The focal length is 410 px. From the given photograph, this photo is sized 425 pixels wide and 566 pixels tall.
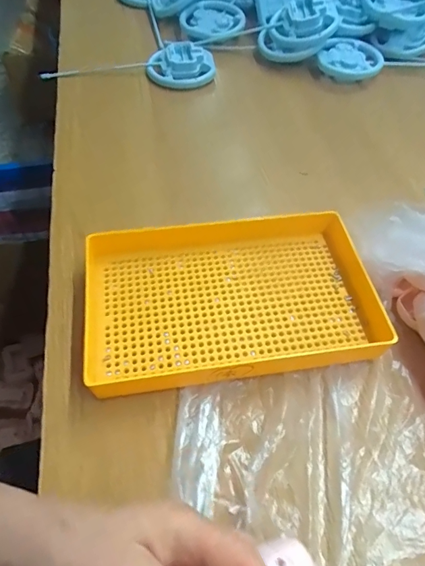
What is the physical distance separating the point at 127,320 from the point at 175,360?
0.189ft

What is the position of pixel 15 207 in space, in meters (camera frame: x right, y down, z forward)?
(-0.516, -0.199, 1.080)

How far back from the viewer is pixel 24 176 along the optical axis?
1.015 meters

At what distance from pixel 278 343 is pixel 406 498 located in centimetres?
14.5

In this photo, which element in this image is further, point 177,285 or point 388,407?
point 177,285

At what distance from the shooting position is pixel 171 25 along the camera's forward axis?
0.728 meters

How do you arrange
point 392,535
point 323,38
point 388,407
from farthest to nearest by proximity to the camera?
point 323,38 > point 388,407 > point 392,535

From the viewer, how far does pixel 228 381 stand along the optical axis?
13.15 inches

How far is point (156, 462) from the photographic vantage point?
301mm

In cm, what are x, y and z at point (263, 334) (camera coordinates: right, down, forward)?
(4.4, 4.5, 35.6)

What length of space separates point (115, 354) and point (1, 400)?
589 mm

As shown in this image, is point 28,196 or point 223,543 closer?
point 223,543

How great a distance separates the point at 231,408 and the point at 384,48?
2.148 ft

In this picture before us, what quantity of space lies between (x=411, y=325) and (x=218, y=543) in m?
0.264

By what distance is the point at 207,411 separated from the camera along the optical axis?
1.036 feet

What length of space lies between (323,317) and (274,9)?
58.7cm

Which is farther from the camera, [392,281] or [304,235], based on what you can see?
[304,235]

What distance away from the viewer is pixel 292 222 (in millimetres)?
412

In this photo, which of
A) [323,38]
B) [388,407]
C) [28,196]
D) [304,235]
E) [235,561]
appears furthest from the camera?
[28,196]

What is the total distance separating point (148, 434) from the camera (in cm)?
31.5

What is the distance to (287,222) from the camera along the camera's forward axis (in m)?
0.410

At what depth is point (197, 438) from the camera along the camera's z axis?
0.990 feet

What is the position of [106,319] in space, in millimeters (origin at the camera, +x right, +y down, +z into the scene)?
(-92, 32, 358)
